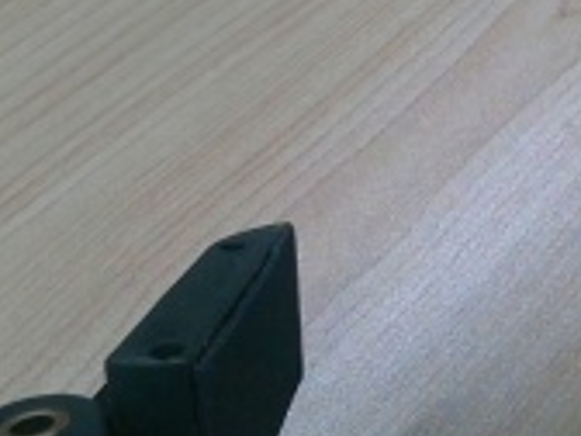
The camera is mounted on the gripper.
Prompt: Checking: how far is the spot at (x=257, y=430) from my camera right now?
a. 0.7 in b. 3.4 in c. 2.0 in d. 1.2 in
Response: b.

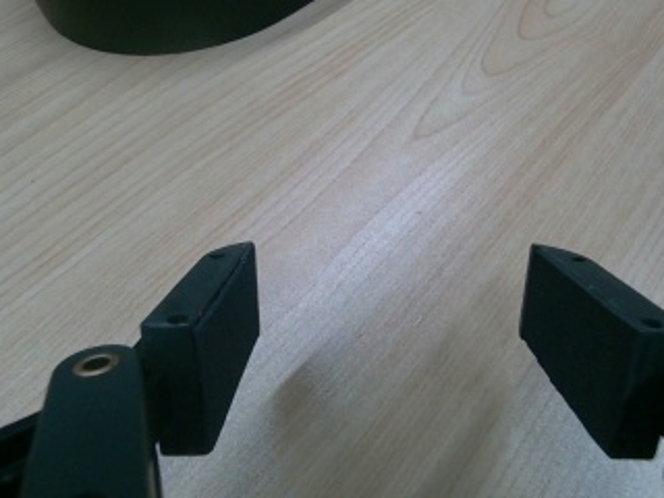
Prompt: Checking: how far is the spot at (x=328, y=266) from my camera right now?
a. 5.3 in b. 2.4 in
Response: a.

